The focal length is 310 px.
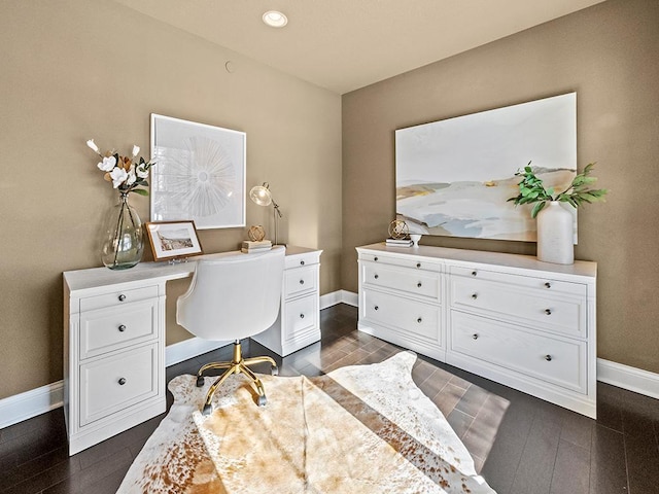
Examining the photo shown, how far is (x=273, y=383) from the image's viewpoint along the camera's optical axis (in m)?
2.23

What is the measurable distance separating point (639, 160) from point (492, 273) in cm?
123

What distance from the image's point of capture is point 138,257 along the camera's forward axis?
2.17 m

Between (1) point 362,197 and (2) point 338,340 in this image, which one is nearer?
(2) point 338,340

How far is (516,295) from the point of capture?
2.20 metres

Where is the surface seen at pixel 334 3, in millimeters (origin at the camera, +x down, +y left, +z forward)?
(-1749, -33, 2242)

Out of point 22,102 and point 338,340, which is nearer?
point 22,102

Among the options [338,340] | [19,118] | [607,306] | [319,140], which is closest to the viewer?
[19,118]

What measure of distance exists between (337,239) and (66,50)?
9.84 feet

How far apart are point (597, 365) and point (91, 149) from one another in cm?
395

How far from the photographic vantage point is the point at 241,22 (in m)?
2.44

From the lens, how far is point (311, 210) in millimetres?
3742

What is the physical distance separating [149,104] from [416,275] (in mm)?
2550

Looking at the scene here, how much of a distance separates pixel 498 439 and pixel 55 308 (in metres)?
2.82

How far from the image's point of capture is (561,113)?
2410 mm

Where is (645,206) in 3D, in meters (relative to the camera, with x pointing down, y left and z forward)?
(-0.28, -2.16, 2.13)

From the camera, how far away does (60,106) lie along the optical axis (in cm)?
201

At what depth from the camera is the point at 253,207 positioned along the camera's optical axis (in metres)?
3.15

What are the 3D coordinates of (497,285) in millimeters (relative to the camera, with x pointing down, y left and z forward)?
(282, -1229, 2279)

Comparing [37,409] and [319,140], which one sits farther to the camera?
[319,140]

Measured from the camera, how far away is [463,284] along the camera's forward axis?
245cm

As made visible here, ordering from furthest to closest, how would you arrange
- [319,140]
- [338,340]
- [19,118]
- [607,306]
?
[319,140] → [338,340] → [607,306] → [19,118]

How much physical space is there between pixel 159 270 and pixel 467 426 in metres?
2.16
